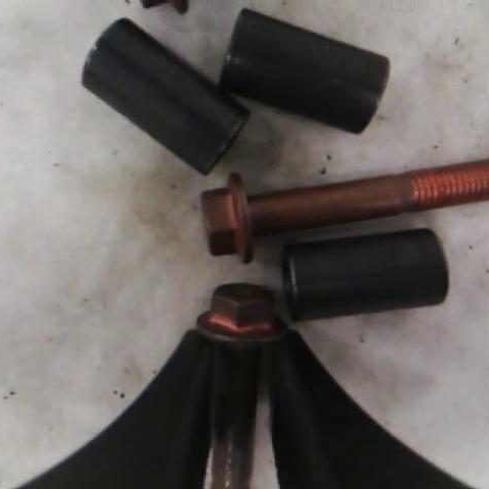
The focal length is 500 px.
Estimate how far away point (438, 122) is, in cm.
12.1
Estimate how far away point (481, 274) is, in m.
0.124
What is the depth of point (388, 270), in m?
0.108
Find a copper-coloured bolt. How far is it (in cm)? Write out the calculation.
Position in the image: (240, 311)
Edges: (238, 283), (252, 469)
Size in the image = √((252 − 238)² + (469 − 283)²) = 187 px
Actual size ≈ 4.3 cm
Distance = focal length × actual size ÷ size in the image = 500 × 4.3 ÷ 187 = 11.5 cm
